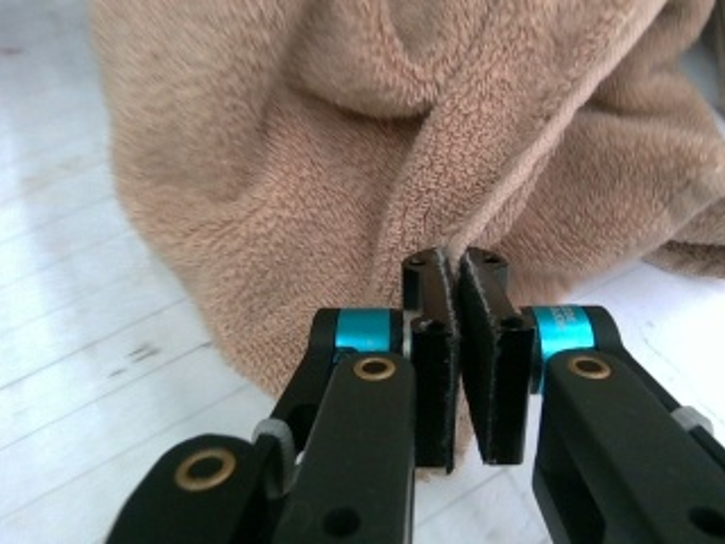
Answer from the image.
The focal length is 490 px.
Q1. closer one? pixel [347, 468] / pixel [243, 255]
(1) pixel [347, 468]
(2) pixel [243, 255]
A1. (1) pixel [347, 468]

Q2. What's the distance to the towel near [293, 137] from the camera position?
(1) 3.0 inches
(2) 5.7 inches
(3) 20.6 inches
(4) 10.8 inches
A2. (2) 5.7 inches

Q3. From where the camera sits, does pixel [653, 211] lie nearer than pixel [182, 384]?
(1) No
(2) Yes
A3. (2) Yes

Q4. Is pixel [91, 468] nearer the camera than pixel [590, 37] is?
(1) Yes
(2) No
A4. (2) No

